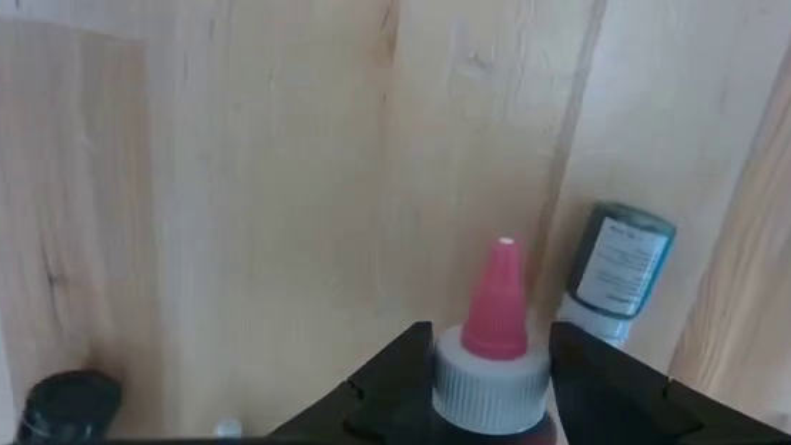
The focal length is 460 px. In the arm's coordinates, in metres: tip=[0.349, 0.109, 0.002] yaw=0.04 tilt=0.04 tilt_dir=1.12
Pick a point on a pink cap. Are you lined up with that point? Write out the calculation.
Pink cap: pixel (495, 340)
Where the gripper would land: (492, 337)
Offset right in the image ≈ -0.002 m
Offset up in the image ≈ 0.006 m
Image right, in the arm's axes = (cos(yaw), sin(yaw)) = (cos(0.04), sin(0.04)) = (0.999, 0.040)
Image up, in the arm's axes = (-sin(yaw), cos(yaw)) = (-0.040, 0.999)
Move = offset right * image right + offset up * image up = -0.002 * (0.999, 0.040) + 0.006 * (-0.040, 0.999) = (-0.002, 0.006) m
Target = tip + move = (0.349, 0.109) + (-0.002, 0.006) = (0.347, 0.115) m
Distance to move = sqrt((-0.002)^2 + 0.006^2) = 0.006 m
Lined up (within 0.02 m)? 0.006 < 0.02, so yes
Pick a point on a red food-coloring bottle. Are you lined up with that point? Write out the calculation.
Red food-coloring bottle: pixel (492, 430)
Where the gripper would land: (492, 337)
Offset right in the image ≈ -0.002 m
Offset up in the image ≈ -0.011 m
Image right, in the arm's axes = (cos(yaw), sin(yaw)) = (cos(0.04), sin(0.04)) = (0.999, 0.040)
Image up, in the arm's axes = (-sin(yaw), cos(yaw)) = (-0.040, 0.999)
Move = offset right * image right + offset up * image up = -0.002 * (0.999, 0.040) + (-0.011) * (-0.040, 0.999) = (-0.002, -0.011) m
Target = tip + move = (0.349, 0.109) + (-0.002, -0.011) = (0.347, 0.098) m
Distance to move = sqrt((-0.002)^2 + (-0.011)^2) = 0.011 m
Lined up (within 0.02 m)? 0.011 < 0.02, so yes
